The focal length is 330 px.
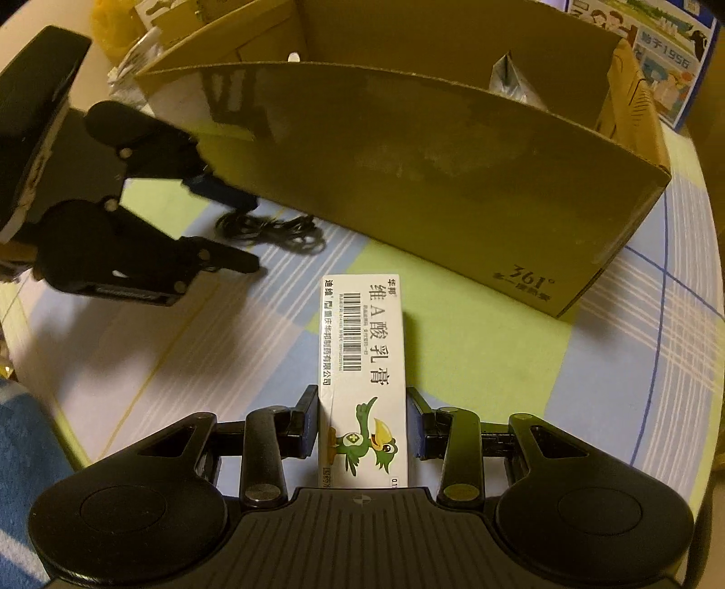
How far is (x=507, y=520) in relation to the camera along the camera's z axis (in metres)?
0.047

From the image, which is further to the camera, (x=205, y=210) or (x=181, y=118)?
(x=205, y=210)

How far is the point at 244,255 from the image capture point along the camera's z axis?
0.649 feet

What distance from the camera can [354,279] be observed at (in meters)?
0.146

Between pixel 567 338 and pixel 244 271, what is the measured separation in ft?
0.652

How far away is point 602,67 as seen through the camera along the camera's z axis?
0.163 metres

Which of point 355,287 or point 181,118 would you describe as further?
point 181,118

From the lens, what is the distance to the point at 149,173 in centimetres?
16.6

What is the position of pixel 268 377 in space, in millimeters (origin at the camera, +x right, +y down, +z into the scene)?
(-52, 37, 181)

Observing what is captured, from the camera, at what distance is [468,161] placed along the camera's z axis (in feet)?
0.391

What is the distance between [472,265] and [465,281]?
0.016 metres

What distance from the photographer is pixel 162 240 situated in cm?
15.7

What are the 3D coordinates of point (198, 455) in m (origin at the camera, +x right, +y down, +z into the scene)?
(-0.037, 0.033, 0.065)

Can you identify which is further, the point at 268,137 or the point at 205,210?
the point at 205,210

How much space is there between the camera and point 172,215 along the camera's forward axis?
0.246 m

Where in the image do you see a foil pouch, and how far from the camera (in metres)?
[512, 77], 0.196 metres

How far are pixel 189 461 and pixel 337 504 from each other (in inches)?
1.34

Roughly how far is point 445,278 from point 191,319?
0.161m
